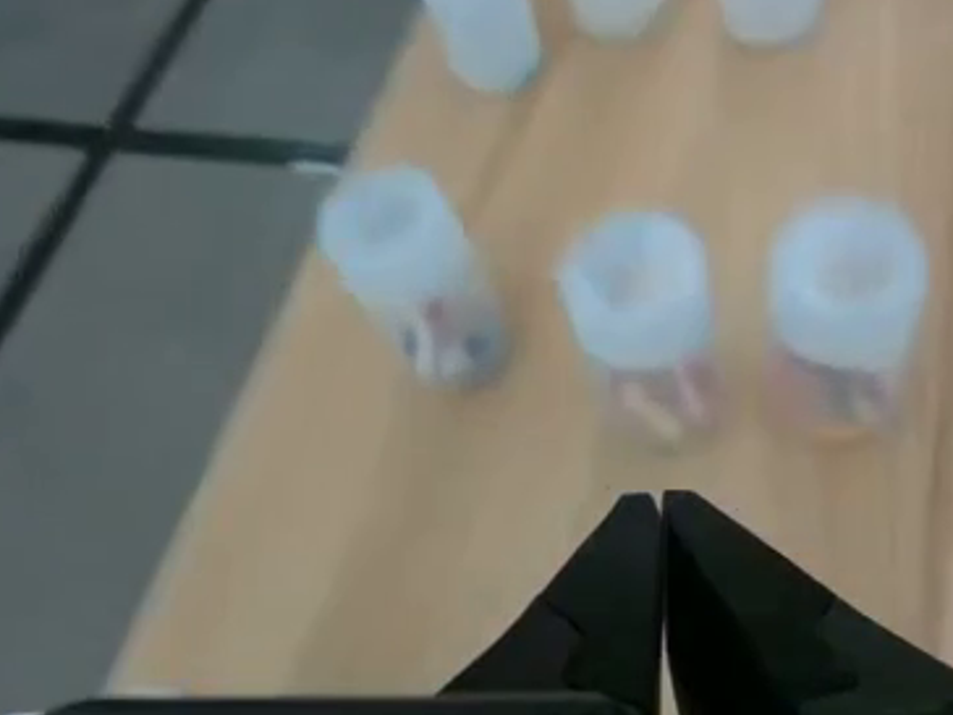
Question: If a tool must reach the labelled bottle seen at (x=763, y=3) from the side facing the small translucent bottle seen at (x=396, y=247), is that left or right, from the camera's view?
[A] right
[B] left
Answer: [B]

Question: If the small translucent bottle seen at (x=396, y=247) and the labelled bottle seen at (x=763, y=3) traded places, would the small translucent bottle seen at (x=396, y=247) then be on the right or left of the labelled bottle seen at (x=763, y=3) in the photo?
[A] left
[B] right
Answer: [B]

